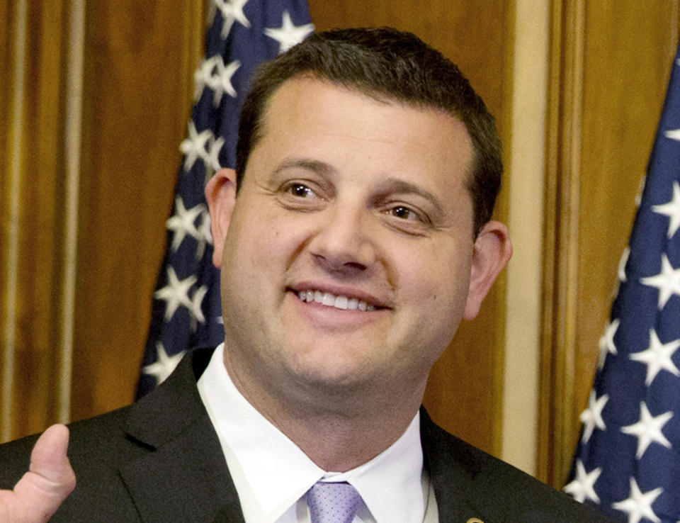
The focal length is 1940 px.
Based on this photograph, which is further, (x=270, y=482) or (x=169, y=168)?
(x=169, y=168)

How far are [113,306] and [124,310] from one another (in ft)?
0.10

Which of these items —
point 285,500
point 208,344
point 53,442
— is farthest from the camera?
point 208,344

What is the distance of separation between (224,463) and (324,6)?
2.44 metres

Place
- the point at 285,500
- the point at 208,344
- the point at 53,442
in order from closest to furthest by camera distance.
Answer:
the point at 53,442 → the point at 285,500 → the point at 208,344

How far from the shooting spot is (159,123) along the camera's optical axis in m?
5.19

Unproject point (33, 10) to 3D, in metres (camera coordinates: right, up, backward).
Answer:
(-0.80, 0.66, -5.06)

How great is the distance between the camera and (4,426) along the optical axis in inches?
192

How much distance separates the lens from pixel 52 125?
16.3ft

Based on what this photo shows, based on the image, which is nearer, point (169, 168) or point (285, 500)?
point (285, 500)

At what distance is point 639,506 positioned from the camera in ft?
15.0

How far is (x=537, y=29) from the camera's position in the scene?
547cm

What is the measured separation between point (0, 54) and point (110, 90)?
35 cm

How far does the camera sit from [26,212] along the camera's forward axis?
4891 mm

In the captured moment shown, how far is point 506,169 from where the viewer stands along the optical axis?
5402 mm

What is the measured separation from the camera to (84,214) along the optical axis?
5086 mm

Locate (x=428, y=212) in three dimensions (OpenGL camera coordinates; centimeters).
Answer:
(16, 9, -356)

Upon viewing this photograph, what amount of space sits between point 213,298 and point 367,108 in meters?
1.34

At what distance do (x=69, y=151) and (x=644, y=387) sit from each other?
161 centimetres

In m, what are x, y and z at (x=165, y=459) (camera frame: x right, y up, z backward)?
(-0.29, -0.33, -3.25)

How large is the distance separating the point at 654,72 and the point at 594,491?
4.02ft

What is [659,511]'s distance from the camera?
14.8 feet

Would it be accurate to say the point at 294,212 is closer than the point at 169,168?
Yes
